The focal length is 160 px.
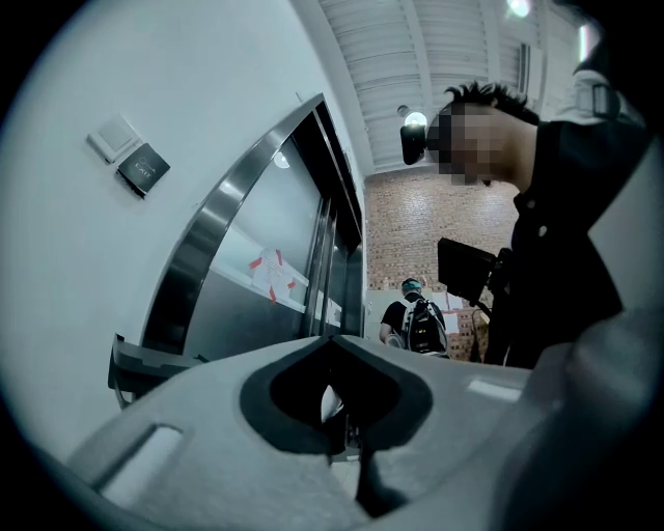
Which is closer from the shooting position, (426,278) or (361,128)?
(426,278)

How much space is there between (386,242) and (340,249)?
4.289 ft

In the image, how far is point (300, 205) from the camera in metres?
1.16

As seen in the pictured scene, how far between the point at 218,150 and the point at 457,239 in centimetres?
343.8

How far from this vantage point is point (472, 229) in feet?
8.05

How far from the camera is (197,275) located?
0.27 metres

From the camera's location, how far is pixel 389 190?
3696mm

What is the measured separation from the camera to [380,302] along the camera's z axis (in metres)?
2.06

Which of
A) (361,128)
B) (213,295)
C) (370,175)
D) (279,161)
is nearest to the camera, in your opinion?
(213,295)

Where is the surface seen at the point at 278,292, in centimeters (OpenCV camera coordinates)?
(-30.6, 17.1, 84.6)

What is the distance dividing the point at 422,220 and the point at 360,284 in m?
2.06

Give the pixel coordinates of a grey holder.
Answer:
(134,365)

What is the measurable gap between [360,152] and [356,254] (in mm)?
3159

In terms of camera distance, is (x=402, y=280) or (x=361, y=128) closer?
(x=402, y=280)

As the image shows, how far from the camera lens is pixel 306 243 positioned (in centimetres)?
120.6

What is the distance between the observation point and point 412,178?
3.66 metres

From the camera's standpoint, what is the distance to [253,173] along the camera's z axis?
0.43m

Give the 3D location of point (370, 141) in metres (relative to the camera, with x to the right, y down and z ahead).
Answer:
(1.050, -3.356, 3.635)
